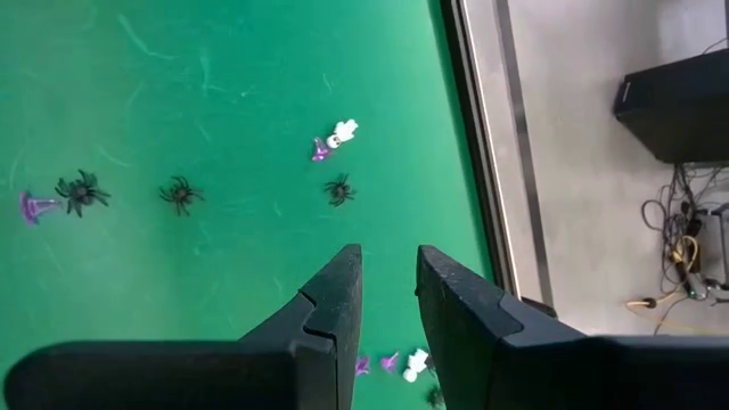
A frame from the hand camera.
Would cropping away the right half of this picture keep the black spider located at (82, 191) in view?
(A) no (B) yes
-> (B)
Should the gripper head right in the camera's view if it wants to get sideways closer to the black spider located at (82, 191)?
(A) yes (B) no
-> (B)
